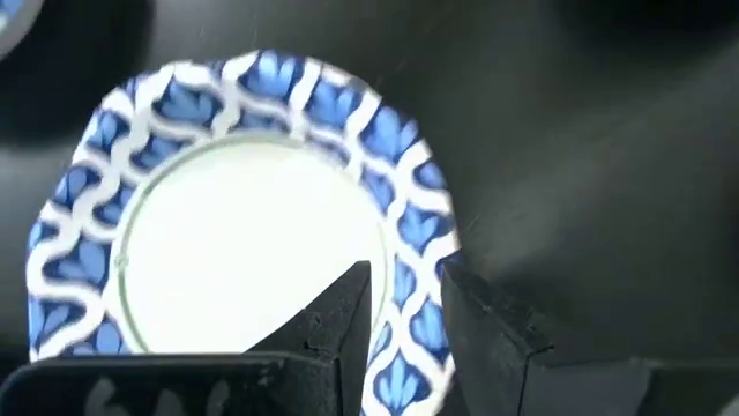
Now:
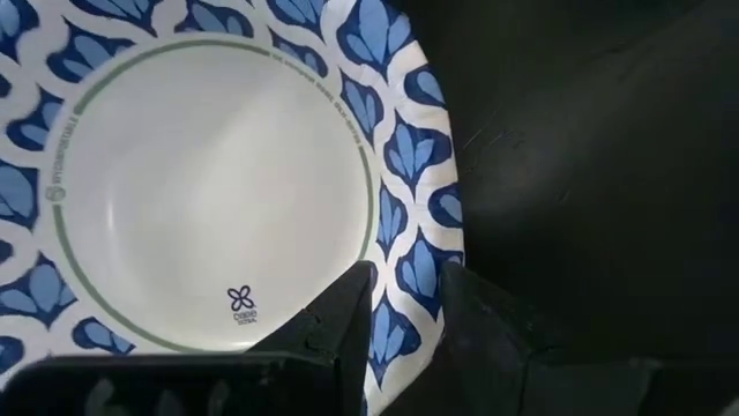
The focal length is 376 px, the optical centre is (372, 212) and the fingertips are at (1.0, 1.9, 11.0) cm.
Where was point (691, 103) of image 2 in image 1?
[662, 172]
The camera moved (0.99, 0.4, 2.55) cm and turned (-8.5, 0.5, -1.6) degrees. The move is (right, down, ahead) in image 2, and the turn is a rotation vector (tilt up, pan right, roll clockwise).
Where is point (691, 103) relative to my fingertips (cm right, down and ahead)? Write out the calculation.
Match in image 1: (662, 172)
Lens distortion: small
With the camera's turn undone = (662, 172) rotated by (8.5, -0.5, 1.6) degrees = (666, 123)
Shift in x = 666 − 691 = -25 px
Pixels from centre = 666 − 372 = 294 px
Depth = (focal length × move right − pixels from centre × move ahead) / shift = (376 × 0.99 − 294 × 2.55) / (-25) = (372.24 − 749.7) / (-25) = -377.46 / (-25) = 15.1 cm
Right of the camera ≈ 13.0 cm
Down from the camera ≈ -4.4 cm
From the fingertips = (right, down, depth) − fingertips = (13.0, -4.4, 15.1) − (1.0, 1.9, 11.0) = (12.0, -6.3, 4.1) cm
Is that point where the fingertips would close? no
